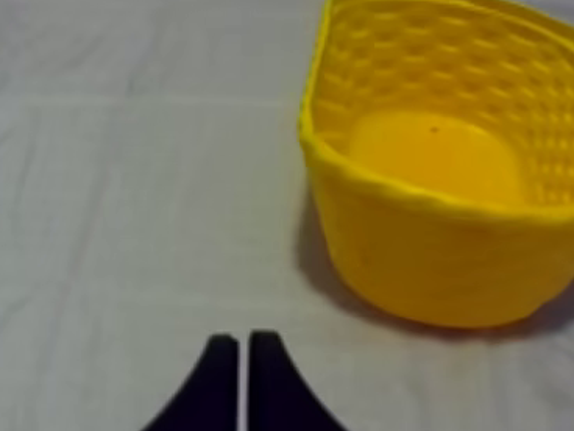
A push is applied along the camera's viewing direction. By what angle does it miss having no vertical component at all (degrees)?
46 degrees
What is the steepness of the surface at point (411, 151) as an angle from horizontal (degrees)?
1 degree
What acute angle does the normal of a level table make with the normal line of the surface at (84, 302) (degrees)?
0 degrees
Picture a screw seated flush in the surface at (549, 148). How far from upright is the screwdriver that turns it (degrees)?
76 degrees
